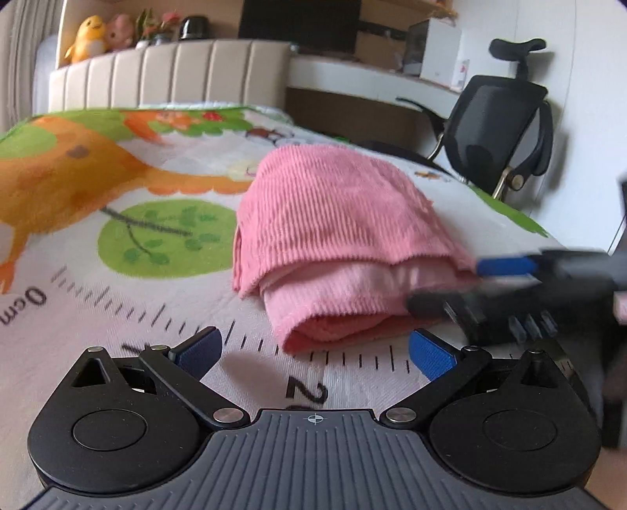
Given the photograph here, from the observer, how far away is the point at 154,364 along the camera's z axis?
0.080 m

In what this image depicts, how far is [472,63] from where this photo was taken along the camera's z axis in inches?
44.29

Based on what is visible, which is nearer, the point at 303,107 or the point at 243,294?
the point at 243,294

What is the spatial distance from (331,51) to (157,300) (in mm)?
1832

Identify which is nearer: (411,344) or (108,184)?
(411,344)

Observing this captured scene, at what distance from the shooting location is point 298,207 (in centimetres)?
20.6

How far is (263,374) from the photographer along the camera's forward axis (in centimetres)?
15.0

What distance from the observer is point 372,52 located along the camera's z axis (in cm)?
156.2

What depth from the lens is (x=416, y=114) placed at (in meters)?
1.702

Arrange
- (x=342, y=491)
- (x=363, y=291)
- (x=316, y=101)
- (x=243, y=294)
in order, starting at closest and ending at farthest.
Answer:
(x=342, y=491) < (x=363, y=291) < (x=243, y=294) < (x=316, y=101)

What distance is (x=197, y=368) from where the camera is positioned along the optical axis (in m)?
0.110

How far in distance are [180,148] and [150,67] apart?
46.64 inches

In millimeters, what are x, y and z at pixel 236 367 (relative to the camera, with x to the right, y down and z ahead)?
(-43, 60, 151)

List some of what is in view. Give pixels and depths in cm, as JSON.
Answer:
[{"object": "pink ribbed corduroy-like garment", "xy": [337, 239], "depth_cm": 18.9}, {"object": "black office chair", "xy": [506, 126], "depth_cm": 77.6}, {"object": "cream padded headboard", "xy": [169, 75], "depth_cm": 112.6}]

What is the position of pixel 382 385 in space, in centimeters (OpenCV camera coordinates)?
(3.9, 7.2, 15.5)

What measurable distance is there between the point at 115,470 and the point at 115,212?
0.930ft

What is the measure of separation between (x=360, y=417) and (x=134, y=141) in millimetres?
493

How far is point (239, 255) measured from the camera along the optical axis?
0.704ft
